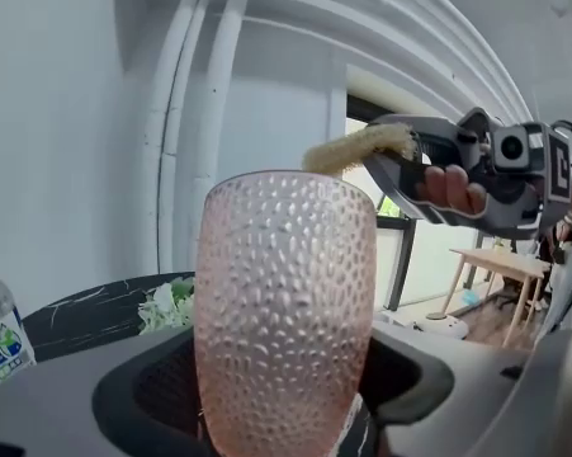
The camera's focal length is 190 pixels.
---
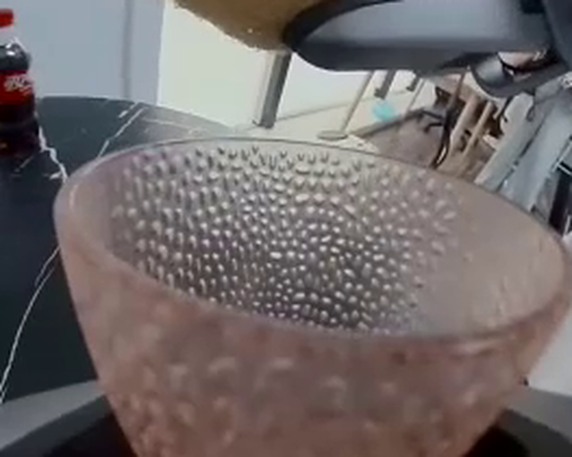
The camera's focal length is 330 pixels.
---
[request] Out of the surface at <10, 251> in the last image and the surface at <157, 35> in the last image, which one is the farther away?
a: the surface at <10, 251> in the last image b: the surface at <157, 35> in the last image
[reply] b
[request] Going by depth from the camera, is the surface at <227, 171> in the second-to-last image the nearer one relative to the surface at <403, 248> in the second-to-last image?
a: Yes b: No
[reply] a
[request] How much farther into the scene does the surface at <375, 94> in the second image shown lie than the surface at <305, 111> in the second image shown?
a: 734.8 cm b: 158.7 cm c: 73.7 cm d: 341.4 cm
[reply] c
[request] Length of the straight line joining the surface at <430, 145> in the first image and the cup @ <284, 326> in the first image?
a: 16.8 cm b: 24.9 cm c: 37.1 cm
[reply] a
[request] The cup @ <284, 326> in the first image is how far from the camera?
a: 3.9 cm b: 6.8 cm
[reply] b
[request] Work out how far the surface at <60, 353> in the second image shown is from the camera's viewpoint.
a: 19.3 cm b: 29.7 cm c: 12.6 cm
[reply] a
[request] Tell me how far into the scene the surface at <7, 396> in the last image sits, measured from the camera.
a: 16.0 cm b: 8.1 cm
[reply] a
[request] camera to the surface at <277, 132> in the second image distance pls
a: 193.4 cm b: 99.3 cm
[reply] a
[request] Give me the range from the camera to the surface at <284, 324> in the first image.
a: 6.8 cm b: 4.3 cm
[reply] a
